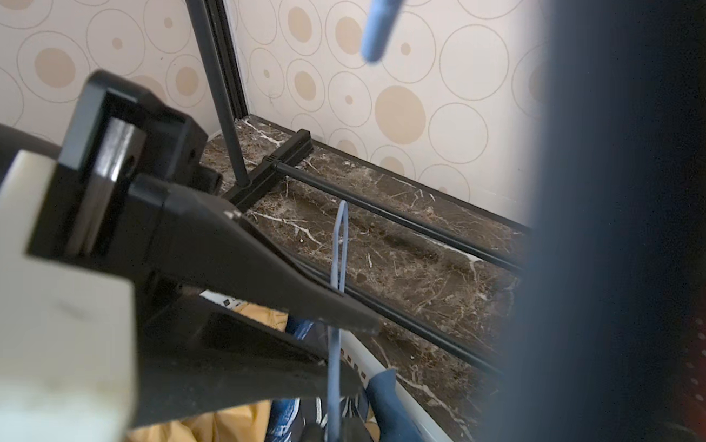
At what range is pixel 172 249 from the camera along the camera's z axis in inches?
3.61

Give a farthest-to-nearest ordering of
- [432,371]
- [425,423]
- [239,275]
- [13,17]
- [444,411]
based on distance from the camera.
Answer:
[13,17]
[432,371]
[444,411]
[425,423]
[239,275]

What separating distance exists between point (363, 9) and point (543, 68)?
0.290m

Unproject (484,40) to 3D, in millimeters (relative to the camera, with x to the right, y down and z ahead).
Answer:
(186, -238, 534)

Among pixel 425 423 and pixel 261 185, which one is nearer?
pixel 425 423

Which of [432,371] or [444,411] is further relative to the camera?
[432,371]

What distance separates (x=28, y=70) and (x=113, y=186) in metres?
0.672

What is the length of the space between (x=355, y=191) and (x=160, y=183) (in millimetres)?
596

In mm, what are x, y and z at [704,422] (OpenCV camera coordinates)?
(364, 196, 392)

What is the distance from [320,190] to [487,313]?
0.348 meters

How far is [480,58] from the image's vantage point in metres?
0.551

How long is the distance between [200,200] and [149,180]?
13 mm

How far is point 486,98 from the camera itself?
22.76 inches

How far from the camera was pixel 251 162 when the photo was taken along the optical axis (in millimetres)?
754

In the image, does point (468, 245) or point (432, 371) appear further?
point (468, 245)

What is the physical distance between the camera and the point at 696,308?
0.368 meters

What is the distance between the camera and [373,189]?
0.688 meters

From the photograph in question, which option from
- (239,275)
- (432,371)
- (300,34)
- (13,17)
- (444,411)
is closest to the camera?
(239,275)

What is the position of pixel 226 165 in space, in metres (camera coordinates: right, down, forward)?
(-0.262, -0.106, 0.739)

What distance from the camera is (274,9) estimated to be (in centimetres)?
70.5

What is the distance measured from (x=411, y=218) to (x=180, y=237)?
1.687 ft

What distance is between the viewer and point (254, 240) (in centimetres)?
10.4

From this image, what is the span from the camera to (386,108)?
2.262ft
